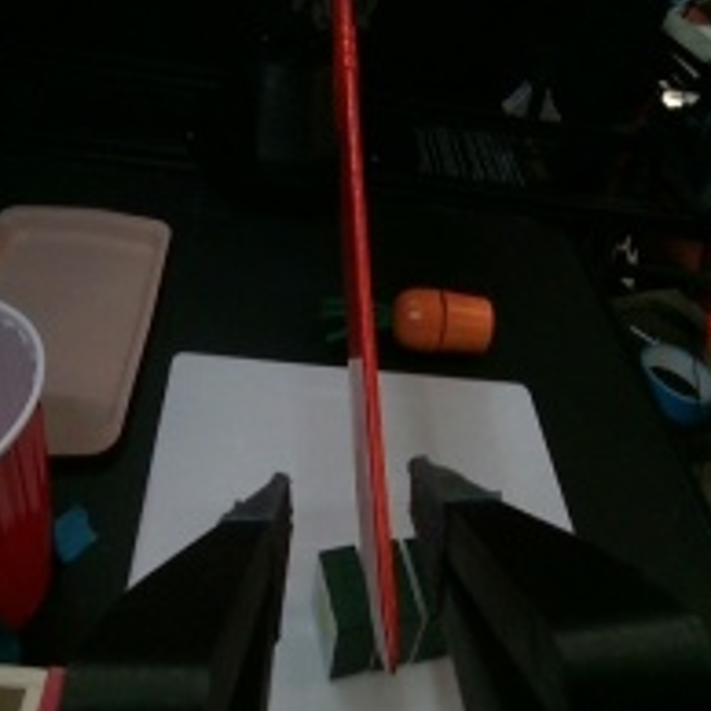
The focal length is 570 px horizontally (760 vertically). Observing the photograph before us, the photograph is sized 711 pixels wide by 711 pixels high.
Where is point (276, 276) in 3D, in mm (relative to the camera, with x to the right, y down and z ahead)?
(-73, -54, 522)

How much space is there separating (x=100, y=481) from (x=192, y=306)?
0.158m

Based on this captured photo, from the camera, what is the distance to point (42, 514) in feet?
0.880

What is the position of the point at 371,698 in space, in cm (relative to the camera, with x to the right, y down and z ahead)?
(0.9, 13.7, 29.4)

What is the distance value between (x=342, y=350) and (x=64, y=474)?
0.728 ft

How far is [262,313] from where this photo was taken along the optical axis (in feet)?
1.594

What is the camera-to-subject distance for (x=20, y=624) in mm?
279

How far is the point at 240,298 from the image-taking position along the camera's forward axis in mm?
493

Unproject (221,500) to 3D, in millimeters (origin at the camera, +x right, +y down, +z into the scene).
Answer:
(-86, 70, 357)

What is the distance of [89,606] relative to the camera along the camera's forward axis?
0.300 metres

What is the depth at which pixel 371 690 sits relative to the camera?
0.975 feet

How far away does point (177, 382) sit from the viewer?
1.361 feet

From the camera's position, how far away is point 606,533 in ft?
1.278

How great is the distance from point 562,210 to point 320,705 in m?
0.535

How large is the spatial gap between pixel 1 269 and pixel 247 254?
21.0 centimetres

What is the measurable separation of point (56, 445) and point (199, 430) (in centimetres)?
9.2

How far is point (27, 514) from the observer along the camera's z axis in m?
0.254

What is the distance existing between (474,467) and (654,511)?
0.131 metres
